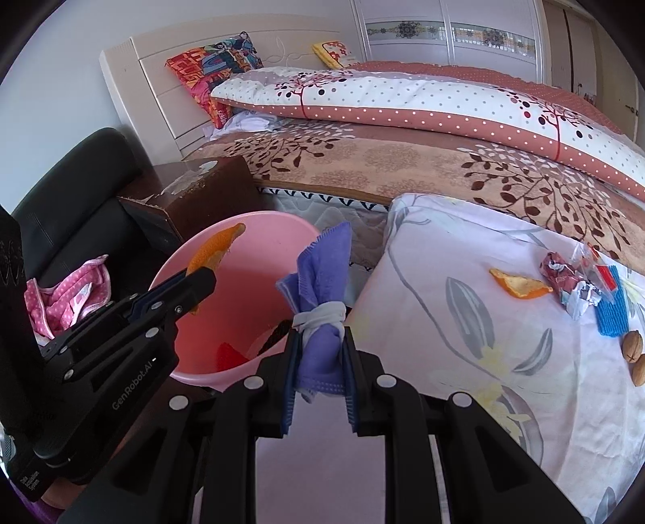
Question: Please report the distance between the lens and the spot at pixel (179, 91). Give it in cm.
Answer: 62.4 cm.

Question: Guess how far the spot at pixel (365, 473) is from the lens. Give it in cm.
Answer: The depth is 13.0 cm.

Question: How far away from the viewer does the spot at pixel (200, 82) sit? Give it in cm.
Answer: Depth: 61.1 cm.

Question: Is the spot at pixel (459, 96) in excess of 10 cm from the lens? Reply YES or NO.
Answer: YES

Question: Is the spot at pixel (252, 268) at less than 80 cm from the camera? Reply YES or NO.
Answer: YES

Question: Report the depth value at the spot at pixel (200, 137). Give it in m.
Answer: Its depth is about 0.789 m.

